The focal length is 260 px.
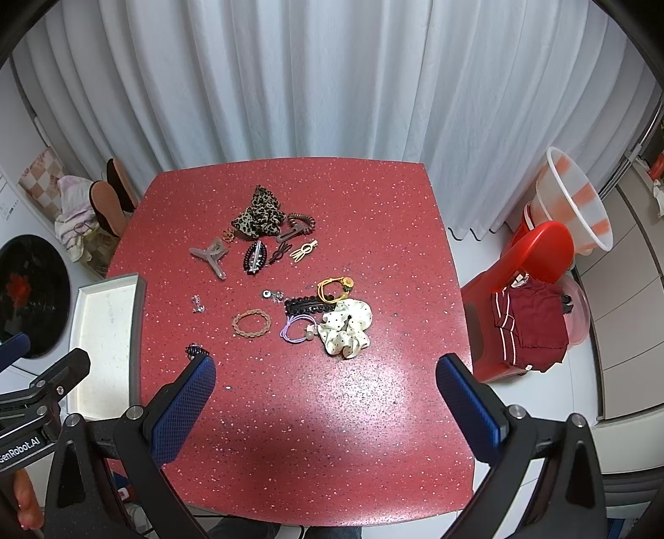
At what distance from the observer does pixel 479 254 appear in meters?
1.191

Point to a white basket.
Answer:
(575,201)

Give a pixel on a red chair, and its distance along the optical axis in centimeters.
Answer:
(546, 253), 59.2 centimeters

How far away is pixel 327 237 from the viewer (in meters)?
0.482

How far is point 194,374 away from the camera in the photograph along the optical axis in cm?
8.5

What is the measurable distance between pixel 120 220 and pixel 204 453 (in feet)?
2.713

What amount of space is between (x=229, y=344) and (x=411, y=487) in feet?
1.183

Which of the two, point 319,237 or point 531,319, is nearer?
point 319,237

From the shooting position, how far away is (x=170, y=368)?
0.349 m

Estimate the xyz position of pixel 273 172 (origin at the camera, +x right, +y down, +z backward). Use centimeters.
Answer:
(-13.8, -23.1, -58.2)

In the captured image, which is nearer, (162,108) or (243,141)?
(162,108)

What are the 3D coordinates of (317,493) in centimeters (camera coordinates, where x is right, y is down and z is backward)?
(-1.8, 31.3, -26.5)

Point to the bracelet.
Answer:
(251,324)

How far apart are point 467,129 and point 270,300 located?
77.1 cm

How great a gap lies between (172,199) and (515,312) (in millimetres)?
1012

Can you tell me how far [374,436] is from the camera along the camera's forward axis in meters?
0.311

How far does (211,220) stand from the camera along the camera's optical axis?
0.506 metres

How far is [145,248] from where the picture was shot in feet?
1.553

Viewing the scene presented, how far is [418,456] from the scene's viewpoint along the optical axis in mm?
293

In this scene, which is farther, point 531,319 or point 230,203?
point 531,319
